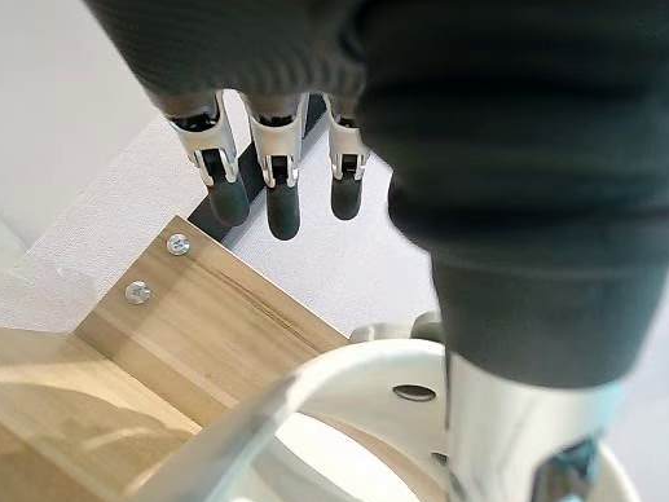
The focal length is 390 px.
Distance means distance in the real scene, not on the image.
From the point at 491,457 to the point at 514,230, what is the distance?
42mm

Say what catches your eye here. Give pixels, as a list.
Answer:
- slipper (317, 476)

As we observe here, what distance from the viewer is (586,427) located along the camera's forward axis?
0.061 meters

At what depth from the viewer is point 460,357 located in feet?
0.201

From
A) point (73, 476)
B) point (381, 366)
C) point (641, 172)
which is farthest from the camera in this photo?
point (381, 366)

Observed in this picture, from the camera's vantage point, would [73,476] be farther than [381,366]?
No

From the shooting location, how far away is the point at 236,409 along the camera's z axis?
8.4 centimetres

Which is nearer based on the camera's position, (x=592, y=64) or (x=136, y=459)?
(x=592, y=64)

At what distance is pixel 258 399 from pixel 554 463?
0.180 feet

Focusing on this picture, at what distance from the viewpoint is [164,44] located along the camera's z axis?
66 millimetres

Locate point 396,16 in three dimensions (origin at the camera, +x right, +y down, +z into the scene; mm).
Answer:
(7, -27, 47)

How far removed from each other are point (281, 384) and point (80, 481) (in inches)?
1.49

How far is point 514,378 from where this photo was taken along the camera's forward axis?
0.057 meters

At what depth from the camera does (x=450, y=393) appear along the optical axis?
0.223 ft

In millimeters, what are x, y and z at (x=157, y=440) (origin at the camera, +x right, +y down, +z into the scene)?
(-49, 52, 102)

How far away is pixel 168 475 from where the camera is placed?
0.066 metres

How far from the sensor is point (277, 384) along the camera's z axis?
8.2 cm
